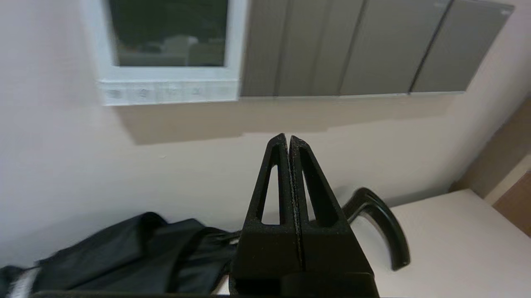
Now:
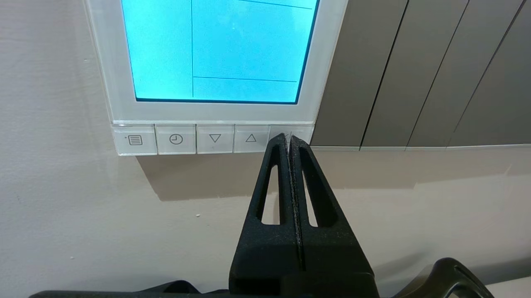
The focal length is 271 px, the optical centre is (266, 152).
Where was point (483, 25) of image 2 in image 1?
[345, 10]
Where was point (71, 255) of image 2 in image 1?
[67, 192]
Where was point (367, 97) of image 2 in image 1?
[274, 60]
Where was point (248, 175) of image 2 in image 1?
[199, 122]
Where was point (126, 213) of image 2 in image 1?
[109, 156]
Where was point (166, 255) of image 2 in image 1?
[141, 191]
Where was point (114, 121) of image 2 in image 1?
[99, 80]
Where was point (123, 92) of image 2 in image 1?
[104, 59]
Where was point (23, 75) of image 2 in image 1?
[29, 50]
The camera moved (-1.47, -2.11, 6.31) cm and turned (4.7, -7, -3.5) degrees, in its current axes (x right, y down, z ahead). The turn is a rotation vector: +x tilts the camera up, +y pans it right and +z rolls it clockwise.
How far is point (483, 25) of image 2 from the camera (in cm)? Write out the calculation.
Same point in image 1: (345, 10)
Lens distortion: small
With the camera's turn undone = (345, 10) rotated by (-4.7, 7, 3.5) degrees = (387, 38)
Disparity in x = 387 - 483 = -96 px
Pixels from centre = 387 - 266 = 121 px
Depth = (focal length * move right - pixels from centre * move ahead) / disparity = (271 * (-1.47) - 121 * 6.31) / (-96) = (-398.37 - 763.51) / (-96) = -1161.88 / (-96) = 12.1 cm
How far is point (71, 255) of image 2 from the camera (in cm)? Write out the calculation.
Same point in image 1: (67, 192)
Lens distortion: small
With the camera's turn undone = (67, 192) rotated by (-4.7, 7, 3.5) degrees = (109, 200)
Disparity in y = 200 - 255 = -55 px
Pixels from centre = 200 - 152 = 48 px
Depth = (focal length * move down - pixels from centre * move ahead) / disparity = (271 * (-2.11) - 48 * 6.31) / (-55) = (-571.81 - 302.88) / (-55) = -874.69 / (-55) = 15.9 cm
